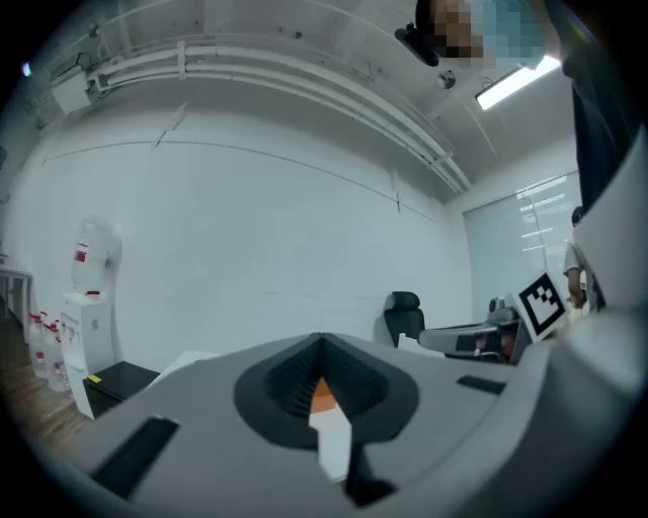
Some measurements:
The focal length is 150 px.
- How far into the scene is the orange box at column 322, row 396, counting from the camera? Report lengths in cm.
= 38.5
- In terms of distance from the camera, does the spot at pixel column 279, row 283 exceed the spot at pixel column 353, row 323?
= No.
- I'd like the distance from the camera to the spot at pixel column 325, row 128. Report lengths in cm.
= 141.8
